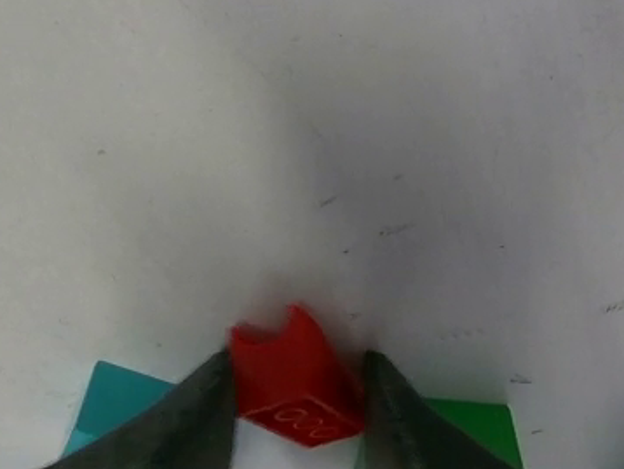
The camera's distance to the spot at pixel (190, 77) comes out to 11 centimeters.
From the spot at pixel (586, 248) to the spot at pixel (478, 140) it is 3 centimeters.
The camera's distance to the spot at pixel (394, 112) comes out to 11 centimeters.
From where the picture was taken, the spot at pixel (586, 248) is about 13 centimeters away.
From the viewpoint of this photo, the spot at pixel (445, 241) is 13 centimeters away.
A string stretched from the spot at pixel (394, 112) to the spot at pixel (201, 81) would measure 3 centimeters.
In this image, the depth of the spot at pixel (478, 140) is roughly 11 centimeters.
